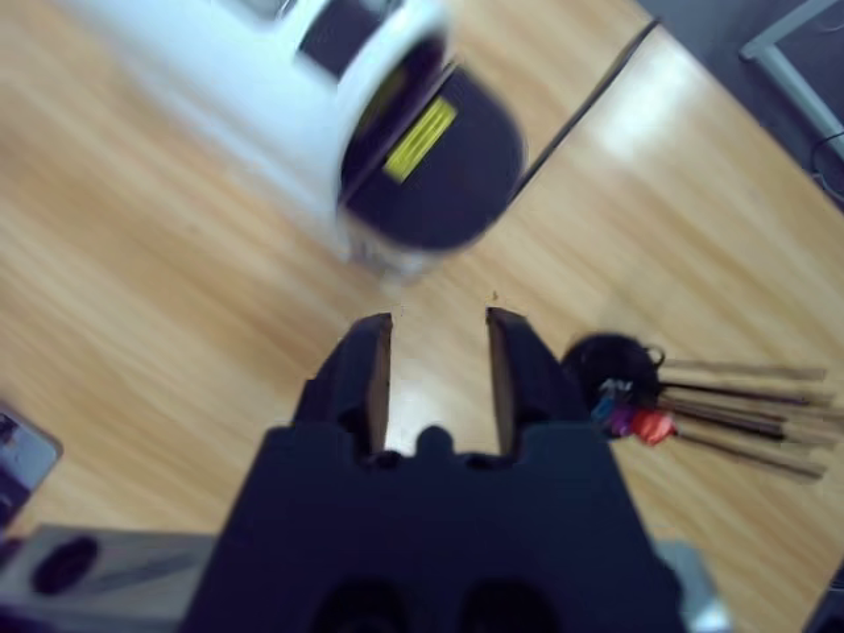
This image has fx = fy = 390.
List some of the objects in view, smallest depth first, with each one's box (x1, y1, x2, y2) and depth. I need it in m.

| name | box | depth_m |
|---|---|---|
| smartphone | [0, 402, 62, 530] | 0.306 |
| wooden stick | [662, 359, 827, 381] | 0.442 |
| wooden stick | [675, 429, 826, 480] | 0.446 |

